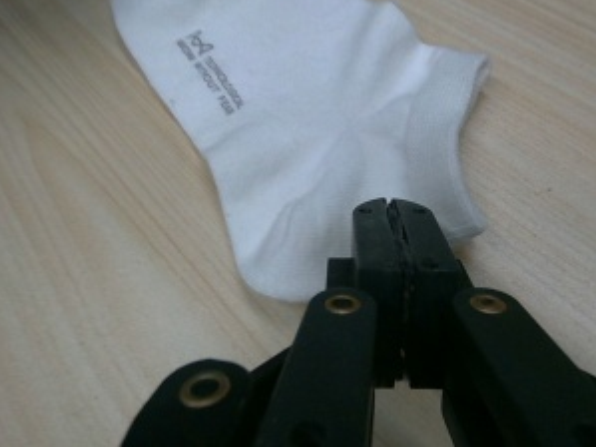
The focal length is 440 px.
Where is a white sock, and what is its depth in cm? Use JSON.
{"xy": [319, 104], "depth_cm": 12.9}
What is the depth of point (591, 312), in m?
0.105
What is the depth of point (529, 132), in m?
0.129
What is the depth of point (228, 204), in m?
0.127
